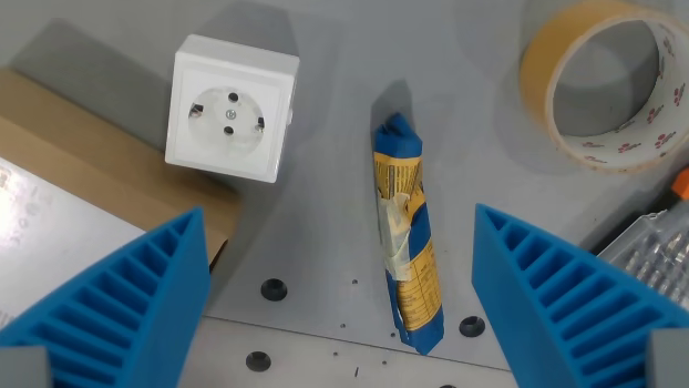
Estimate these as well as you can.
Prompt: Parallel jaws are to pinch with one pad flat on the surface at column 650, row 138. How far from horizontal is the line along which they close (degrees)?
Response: 6

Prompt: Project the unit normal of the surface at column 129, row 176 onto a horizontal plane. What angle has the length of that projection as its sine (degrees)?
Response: 86

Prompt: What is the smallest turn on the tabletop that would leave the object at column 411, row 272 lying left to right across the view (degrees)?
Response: 80

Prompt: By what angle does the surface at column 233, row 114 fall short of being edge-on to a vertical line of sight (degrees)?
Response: 83

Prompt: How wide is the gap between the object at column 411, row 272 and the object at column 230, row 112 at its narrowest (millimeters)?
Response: 52

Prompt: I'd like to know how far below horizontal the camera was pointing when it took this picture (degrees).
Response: 66

